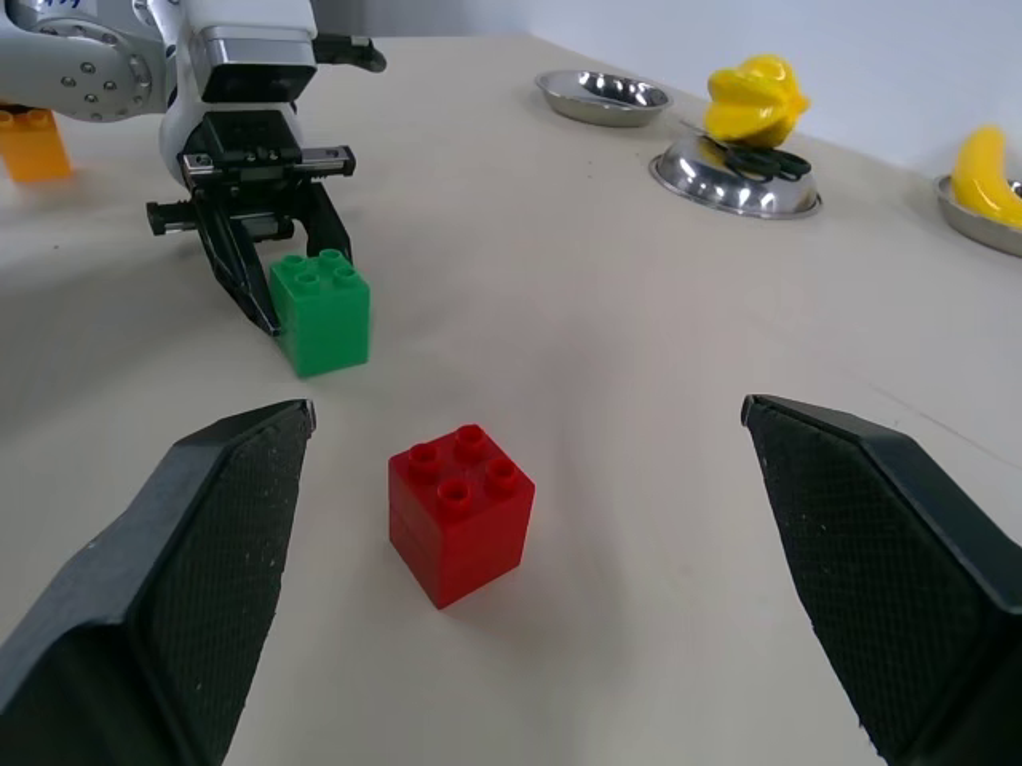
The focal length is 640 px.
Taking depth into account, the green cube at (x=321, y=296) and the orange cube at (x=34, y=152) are 10.1 inches apart.
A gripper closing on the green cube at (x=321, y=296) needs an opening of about 1.5 inches.
